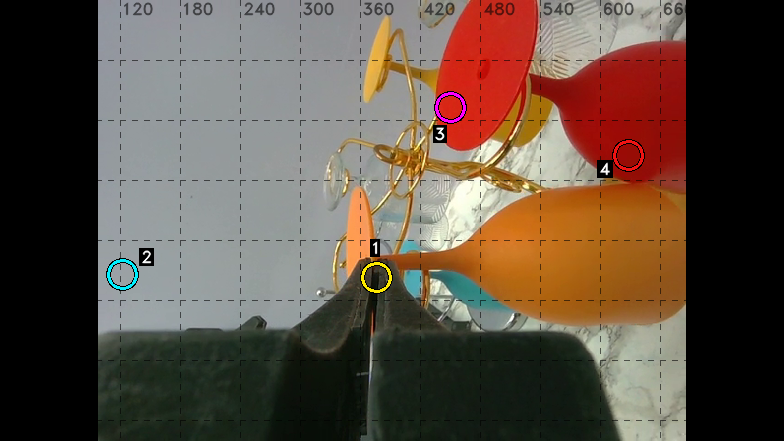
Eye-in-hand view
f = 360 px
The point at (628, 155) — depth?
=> ~7.3 in
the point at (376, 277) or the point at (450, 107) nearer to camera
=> the point at (376, 277)
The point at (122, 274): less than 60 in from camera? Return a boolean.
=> true
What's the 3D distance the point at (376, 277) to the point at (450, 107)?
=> ~3.9 in
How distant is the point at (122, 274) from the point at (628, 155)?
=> ~33.2 in
